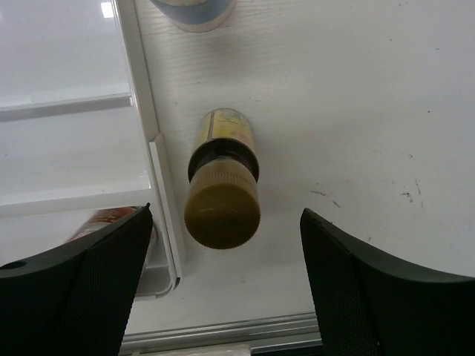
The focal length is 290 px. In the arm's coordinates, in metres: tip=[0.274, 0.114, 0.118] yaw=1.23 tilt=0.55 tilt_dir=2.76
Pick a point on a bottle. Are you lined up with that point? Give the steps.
Bottle: pixel (221, 209)
Where the gripper would land: (226, 160)
Gap right in the picture ≈ -0.001 m
Gap up in the picture ≈ 0.022 m (measured parallel to the ground, though from here the point appears below the landing spot)
Picture right, in the arm's axes = (cos(yaw), sin(yaw)) = (cos(1.23), sin(1.23)) = (0.334, 0.942)
Picture up, in the arm's axes = (-sin(yaw), cos(yaw)) = (-0.942, 0.334)
Move = gap right * picture right + gap up * picture up = -0.001 * (0.334, 0.942) + 0.022 * (-0.942, 0.334) = (-0.021, 0.006) m
Goal = tip + move = (0.274, 0.114) + (-0.021, 0.006) = (0.253, 0.120) m
Distance to move = sqrt((-0.021)^2 + 0.006^2) = 0.022 m
Lined up (within 0.02 m)? 0.022 >= 0.02, so no
